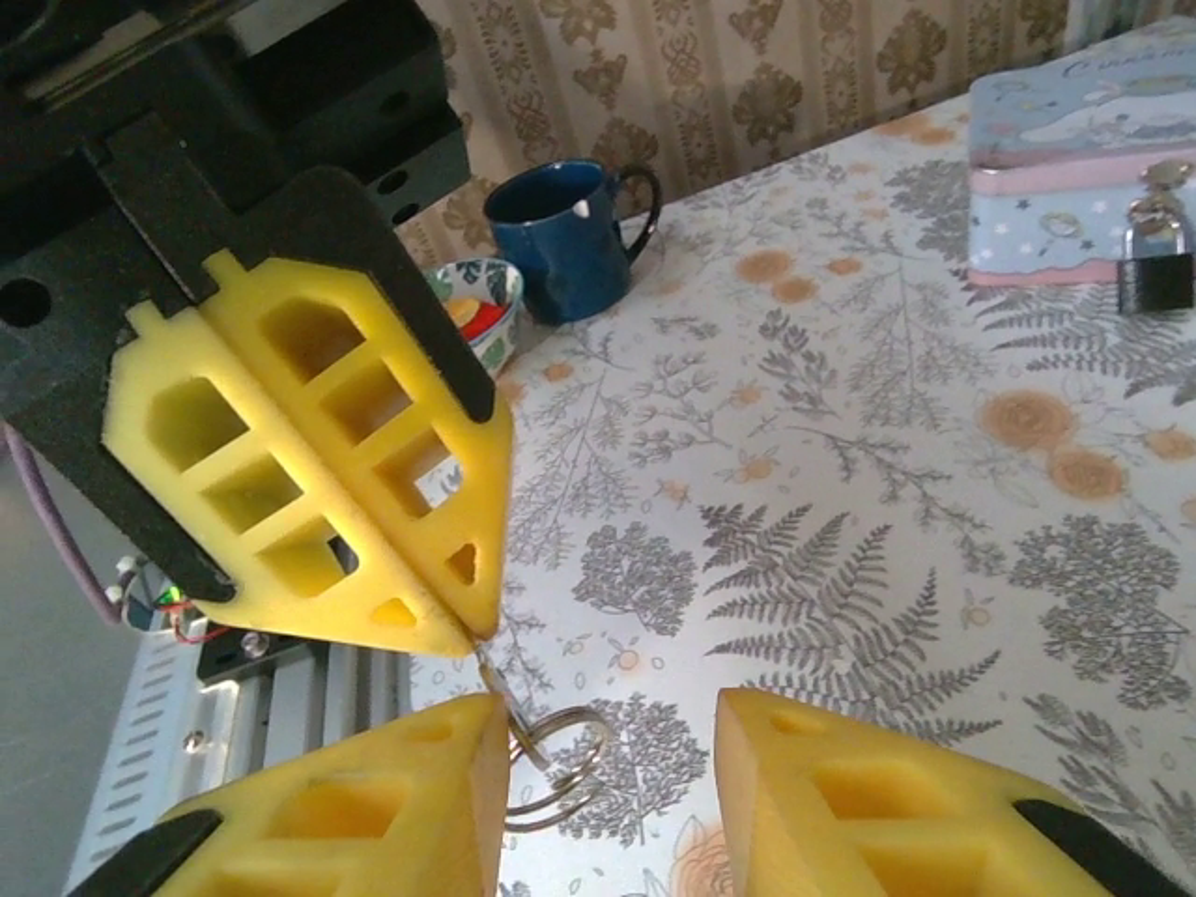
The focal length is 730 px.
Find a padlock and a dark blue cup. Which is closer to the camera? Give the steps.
Padlock: pixel (1155, 271), depth ~ 36.8 cm
Dark blue cup: pixel (554, 223), depth ~ 46.3 cm
Compare the depths: 36.8 < 46.3
Answer: padlock
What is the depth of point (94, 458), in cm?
9.0
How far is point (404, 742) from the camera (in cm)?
7.6
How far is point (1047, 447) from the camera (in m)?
0.34
